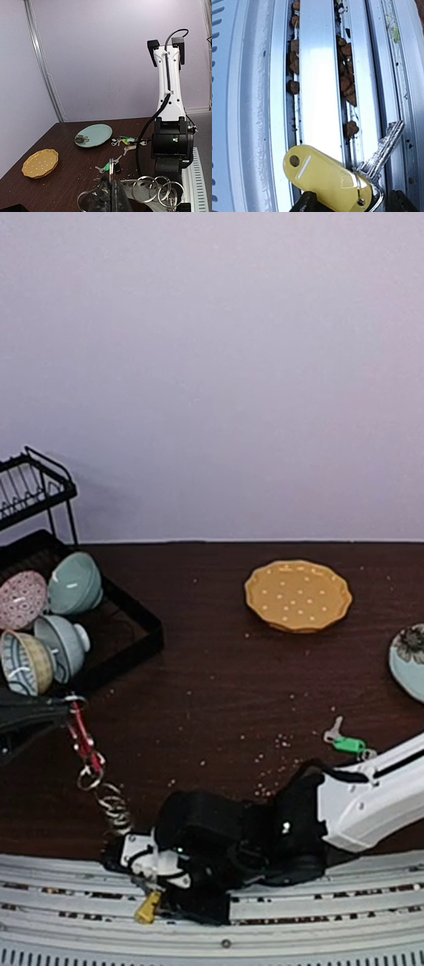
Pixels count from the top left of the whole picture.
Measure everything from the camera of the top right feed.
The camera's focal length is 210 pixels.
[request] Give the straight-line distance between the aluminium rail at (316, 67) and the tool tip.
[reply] 7.1 cm
